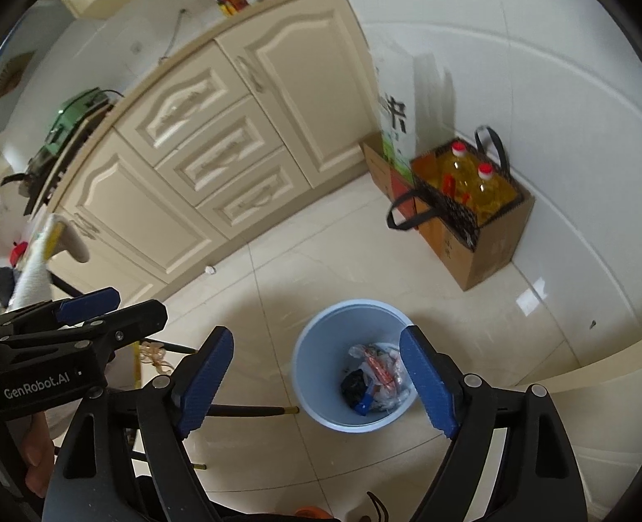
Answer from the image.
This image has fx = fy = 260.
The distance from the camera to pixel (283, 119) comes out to 672 millimeters.
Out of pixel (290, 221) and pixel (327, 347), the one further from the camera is pixel (290, 221).
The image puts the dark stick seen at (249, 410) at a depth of 467 millimeters.
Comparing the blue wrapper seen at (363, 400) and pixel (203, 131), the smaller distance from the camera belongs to the blue wrapper seen at (363, 400).
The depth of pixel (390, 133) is 589 millimeters.
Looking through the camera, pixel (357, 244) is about 810 millimeters away.
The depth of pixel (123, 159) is 550 millimeters.
